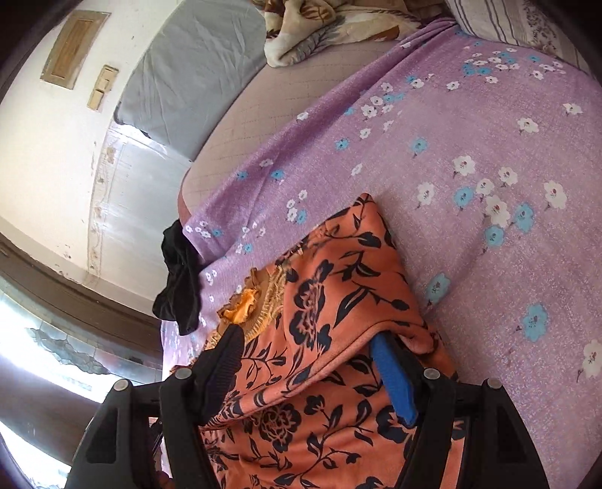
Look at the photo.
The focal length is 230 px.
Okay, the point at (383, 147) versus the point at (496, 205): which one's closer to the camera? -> the point at (496, 205)
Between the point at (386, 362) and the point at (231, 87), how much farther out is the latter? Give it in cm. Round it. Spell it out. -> thirty-two centimetres
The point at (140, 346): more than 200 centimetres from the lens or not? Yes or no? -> no
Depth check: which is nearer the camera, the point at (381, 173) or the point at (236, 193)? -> the point at (381, 173)
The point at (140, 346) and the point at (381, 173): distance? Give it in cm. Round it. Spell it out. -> one hundred thirty-five centimetres
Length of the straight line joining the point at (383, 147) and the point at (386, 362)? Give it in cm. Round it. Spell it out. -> twenty-seven centimetres
